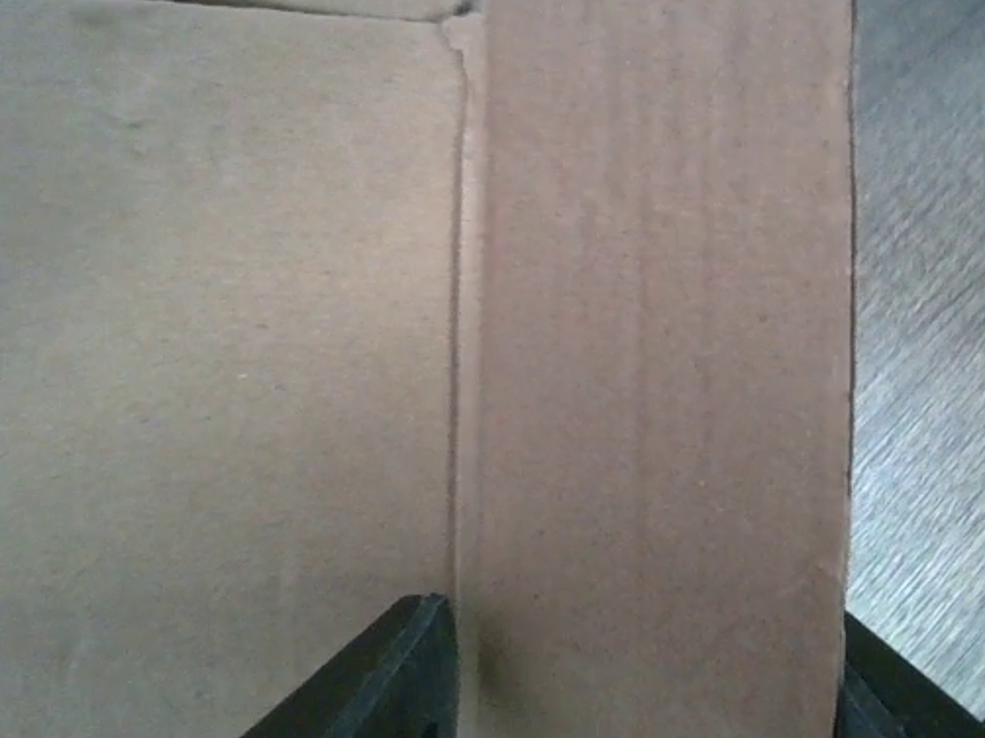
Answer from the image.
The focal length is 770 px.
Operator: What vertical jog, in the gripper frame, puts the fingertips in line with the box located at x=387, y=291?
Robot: 0.8 in up in the tool frame.
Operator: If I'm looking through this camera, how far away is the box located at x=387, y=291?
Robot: 5.8 in, roughly.
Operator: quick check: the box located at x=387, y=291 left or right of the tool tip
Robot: Left!
